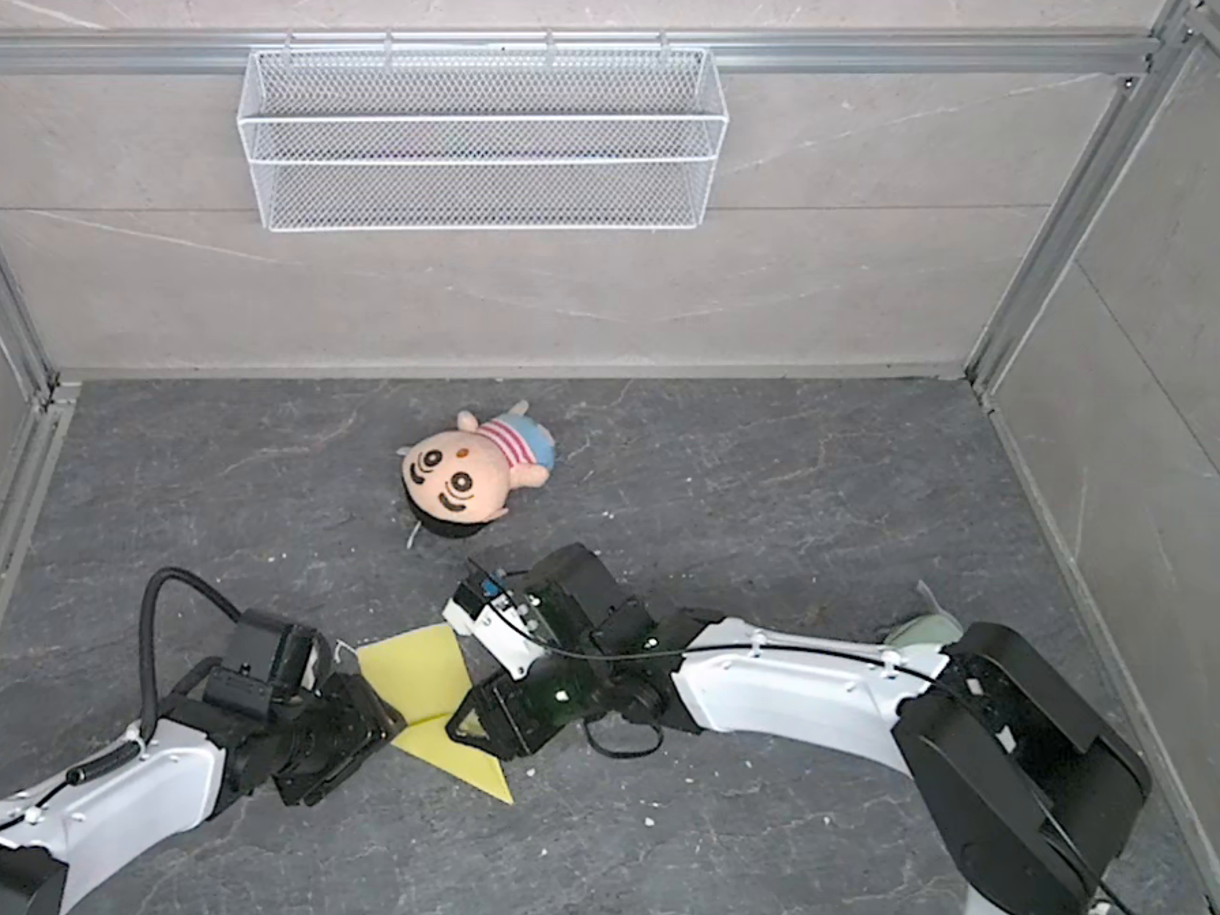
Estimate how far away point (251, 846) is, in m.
0.866
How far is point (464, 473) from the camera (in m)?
1.028
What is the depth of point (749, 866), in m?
0.858
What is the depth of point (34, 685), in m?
0.971
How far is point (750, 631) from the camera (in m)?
0.652
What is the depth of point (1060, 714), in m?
0.508
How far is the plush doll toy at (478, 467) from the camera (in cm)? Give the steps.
Edge pixels: (407, 506), (550, 428)
True span ≈ 18.3 cm
Span in the image = sqrt((550 - 407)^2 + (506 - 428)^2) = 163 px
Focal length ≈ 990 px
Distance from the camera = focal length * true span / span in the image = 990 * 18.3 / 163 = 111.1 cm
